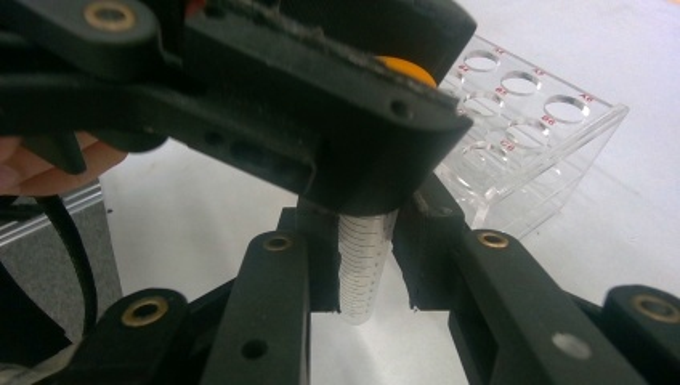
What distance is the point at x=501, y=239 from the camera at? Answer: about 86 millimetres
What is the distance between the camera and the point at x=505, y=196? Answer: about 125 millimetres
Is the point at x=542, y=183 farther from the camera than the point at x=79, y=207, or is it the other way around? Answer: the point at x=79, y=207
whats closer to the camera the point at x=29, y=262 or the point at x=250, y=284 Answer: the point at x=250, y=284
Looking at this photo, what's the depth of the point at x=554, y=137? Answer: about 138 millimetres
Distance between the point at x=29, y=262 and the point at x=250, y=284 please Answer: about 1435 millimetres
